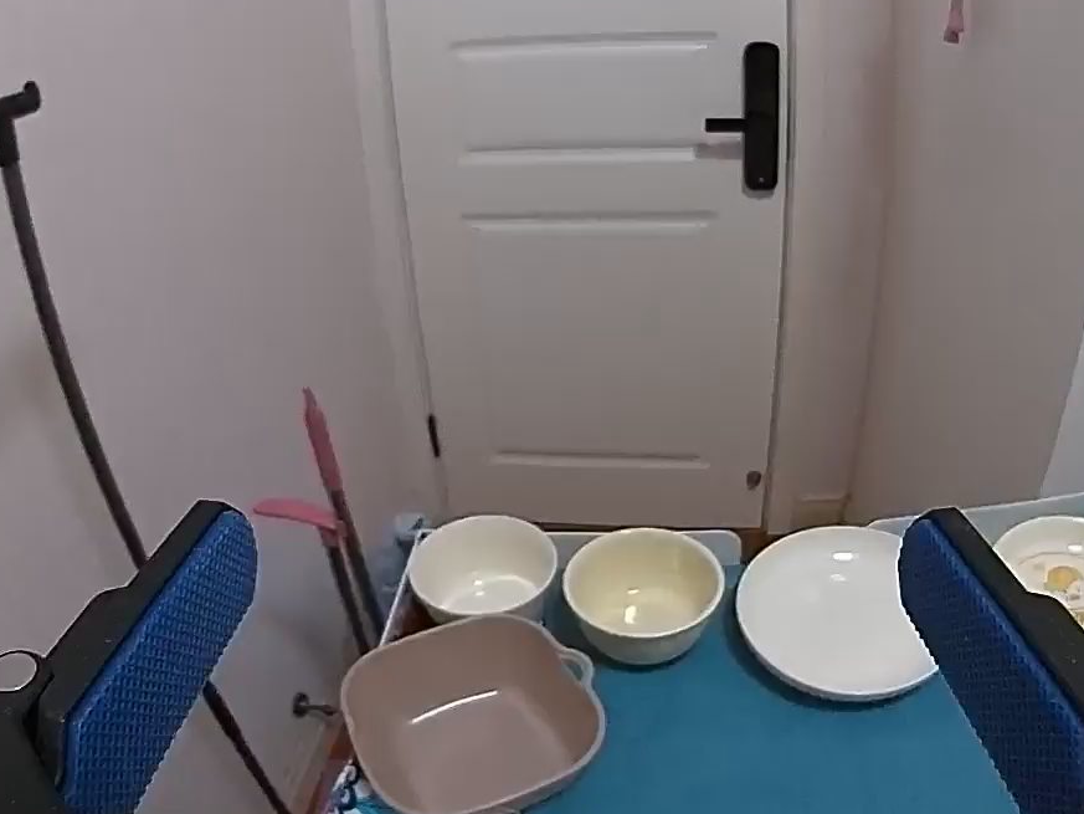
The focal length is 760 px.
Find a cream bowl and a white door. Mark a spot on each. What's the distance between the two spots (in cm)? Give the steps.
Cream bowl: pixel (643, 595), depth ≈ 52.4 cm
White door: pixel (582, 30), depth ≈ 112.9 cm
Gap across the image ≈ 65.8 cm
Depth gap = 112.9 - 52.4 = 60.5 cm
Straight-line distance = √(gap across the image² + depth gap²) = √(65.8² + 60.5²) = 89.4 cm
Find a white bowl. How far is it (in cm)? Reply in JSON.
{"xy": [483, 571], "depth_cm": 55.0}
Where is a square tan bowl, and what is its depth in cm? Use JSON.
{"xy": [471, 730], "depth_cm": 43.1}
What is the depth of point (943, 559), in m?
0.087
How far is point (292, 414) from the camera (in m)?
0.985
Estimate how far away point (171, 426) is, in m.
0.731
